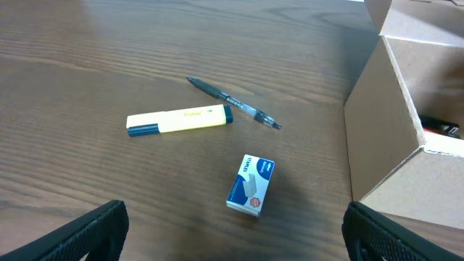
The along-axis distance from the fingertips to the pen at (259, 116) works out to 7.4 inches.
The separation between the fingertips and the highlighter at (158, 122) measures 7.3 inches.
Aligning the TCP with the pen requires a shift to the right.
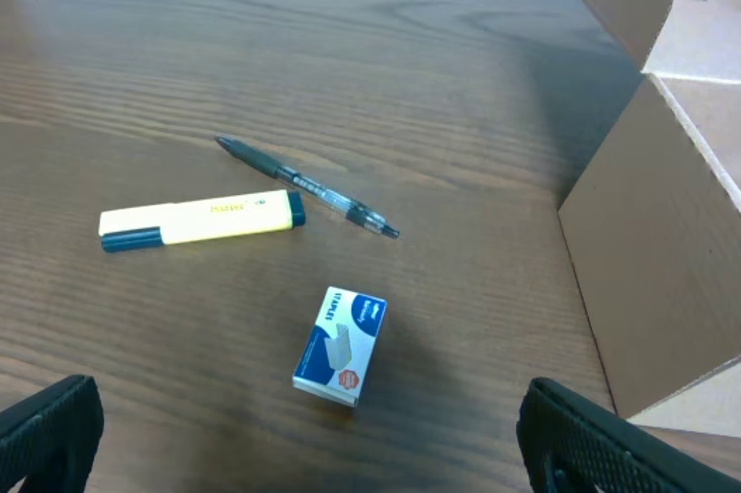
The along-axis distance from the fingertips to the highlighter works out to 6.5 inches.
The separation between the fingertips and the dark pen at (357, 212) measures 7.6 inches.
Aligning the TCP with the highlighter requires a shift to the left.
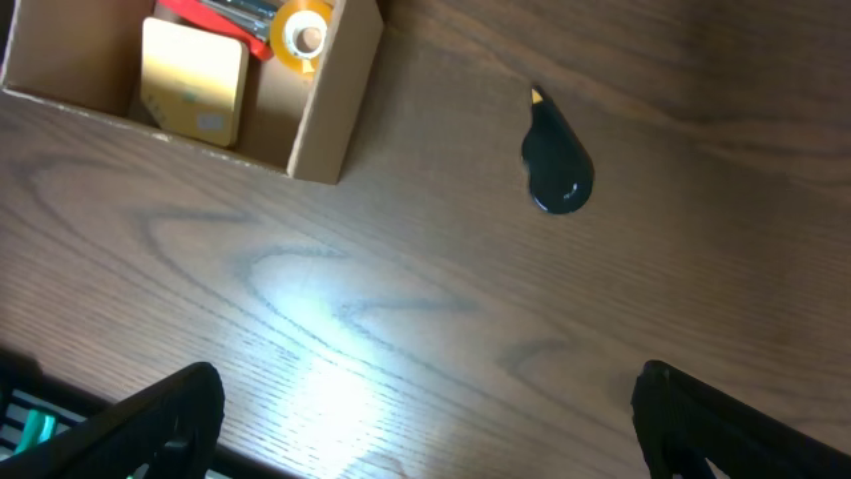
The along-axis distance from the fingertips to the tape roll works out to 11.3 inches.
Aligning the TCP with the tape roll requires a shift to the left.
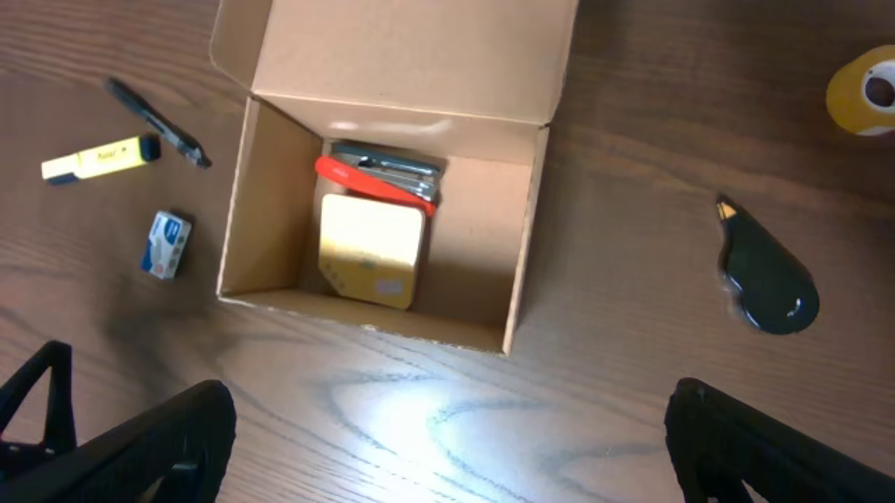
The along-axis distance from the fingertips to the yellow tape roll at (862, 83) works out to 9.4 inches.
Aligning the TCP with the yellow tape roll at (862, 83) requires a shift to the right.
